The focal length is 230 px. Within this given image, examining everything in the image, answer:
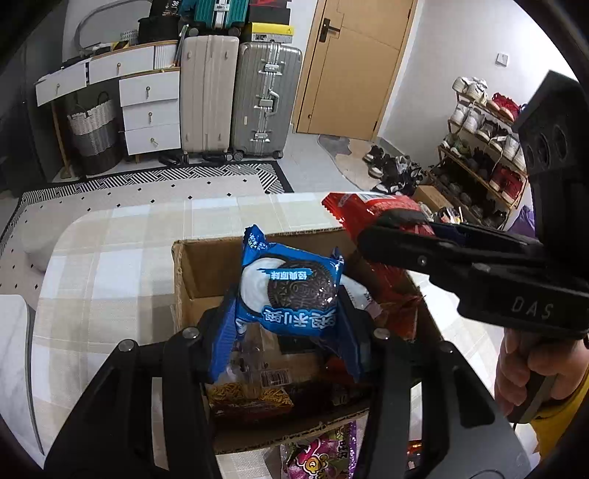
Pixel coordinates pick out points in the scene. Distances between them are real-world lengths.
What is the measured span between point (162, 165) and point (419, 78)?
8.215 feet

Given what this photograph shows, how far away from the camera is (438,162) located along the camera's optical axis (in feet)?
5.13

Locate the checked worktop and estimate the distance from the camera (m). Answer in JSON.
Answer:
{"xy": [110, 258], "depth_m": 0.262}

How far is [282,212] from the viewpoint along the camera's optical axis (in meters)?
0.41

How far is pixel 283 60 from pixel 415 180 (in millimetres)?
1311

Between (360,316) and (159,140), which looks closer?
(360,316)

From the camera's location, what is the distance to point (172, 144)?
121.0 centimetres

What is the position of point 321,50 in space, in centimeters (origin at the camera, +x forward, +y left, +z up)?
(148.6, -29.4, 158.2)

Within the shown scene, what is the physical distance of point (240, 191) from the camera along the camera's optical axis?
119.9 centimetres

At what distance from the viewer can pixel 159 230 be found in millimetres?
319

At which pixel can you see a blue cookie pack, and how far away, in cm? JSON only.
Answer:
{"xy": [291, 291], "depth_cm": 10.1}

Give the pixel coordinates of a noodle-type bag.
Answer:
[250,398]

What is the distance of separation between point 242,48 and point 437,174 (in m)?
1.68

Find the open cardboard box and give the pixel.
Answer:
[206,265]

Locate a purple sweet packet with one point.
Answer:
(320, 457)

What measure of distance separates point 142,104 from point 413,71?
8.247 ft

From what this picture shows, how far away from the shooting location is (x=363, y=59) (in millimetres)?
1636

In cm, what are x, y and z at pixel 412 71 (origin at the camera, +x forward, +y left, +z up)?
(171.0, -134.2, 173.6)

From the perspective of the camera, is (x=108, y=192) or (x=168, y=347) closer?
(x=168, y=347)

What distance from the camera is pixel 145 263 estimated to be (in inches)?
10.75

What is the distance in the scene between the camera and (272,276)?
10.4 cm

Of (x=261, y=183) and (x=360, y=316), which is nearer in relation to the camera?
(x=360, y=316)
